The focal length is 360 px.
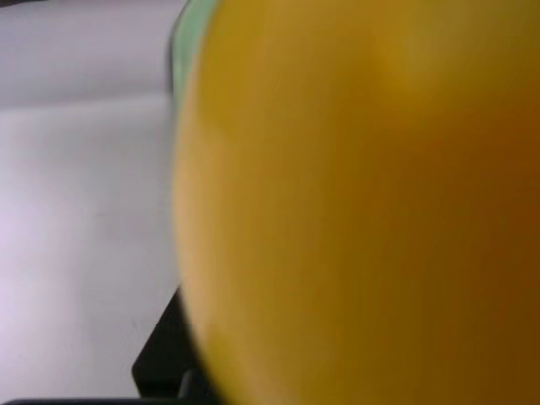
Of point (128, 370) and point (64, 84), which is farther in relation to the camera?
point (64, 84)

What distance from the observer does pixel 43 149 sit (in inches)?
5.68

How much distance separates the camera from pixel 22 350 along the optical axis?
12.9cm

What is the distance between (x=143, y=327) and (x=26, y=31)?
0.422 ft

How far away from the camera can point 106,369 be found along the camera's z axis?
0.13 metres

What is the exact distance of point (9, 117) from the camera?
0.486ft

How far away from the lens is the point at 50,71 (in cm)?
15.2

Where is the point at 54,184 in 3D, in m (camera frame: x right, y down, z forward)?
(-0.080, -0.007, 0.141)

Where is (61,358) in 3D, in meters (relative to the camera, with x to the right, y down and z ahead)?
(-0.070, 0.053, 0.128)

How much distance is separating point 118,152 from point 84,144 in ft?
0.04

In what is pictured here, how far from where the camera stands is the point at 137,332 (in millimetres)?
128

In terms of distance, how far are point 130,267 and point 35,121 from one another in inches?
2.74

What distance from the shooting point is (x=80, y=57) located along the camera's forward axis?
15.2 cm

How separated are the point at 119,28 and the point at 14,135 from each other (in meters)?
0.06

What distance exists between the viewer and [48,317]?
13.1 centimetres

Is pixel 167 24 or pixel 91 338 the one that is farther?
pixel 167 24

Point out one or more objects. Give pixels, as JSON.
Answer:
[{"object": "yellow duck toy", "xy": [418, 197]}]
